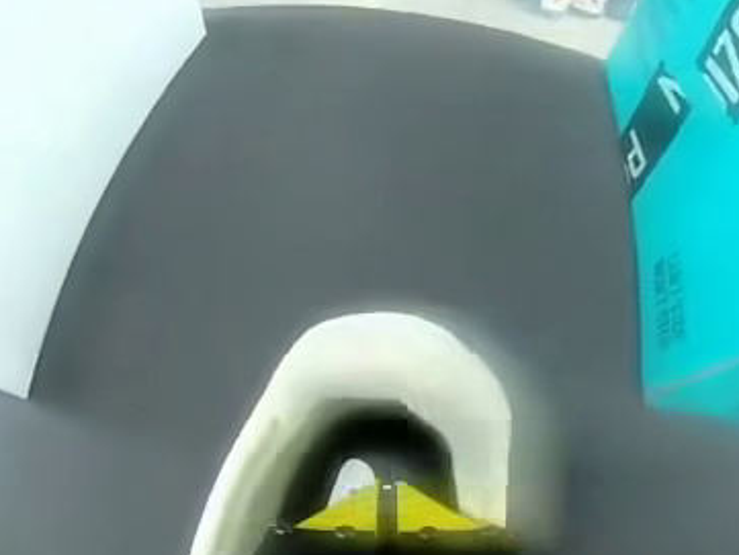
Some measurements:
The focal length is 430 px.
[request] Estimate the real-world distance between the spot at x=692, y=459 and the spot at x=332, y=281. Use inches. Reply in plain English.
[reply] Taking depth into account, the spot at x=692, y=459 and the spot at x=332, y=281 are 8.3 in apart.
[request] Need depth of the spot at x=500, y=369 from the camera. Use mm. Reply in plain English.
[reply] Measured from the camera, the spot at x=500, y=369 is 186 mm away.
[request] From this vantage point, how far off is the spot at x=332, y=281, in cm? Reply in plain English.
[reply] From where the picture was taken, the spot at x=332, y=281 is about 20.2 cm away.
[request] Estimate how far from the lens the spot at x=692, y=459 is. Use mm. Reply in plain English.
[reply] In camera coordinates, the spot at x=692, y=459 has a depth of 166 mm.
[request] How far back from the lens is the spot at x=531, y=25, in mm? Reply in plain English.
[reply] The spot at x=531, y=25 has a depth from the camera of 1610 mm.
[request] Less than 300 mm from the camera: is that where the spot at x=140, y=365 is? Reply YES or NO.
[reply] YES
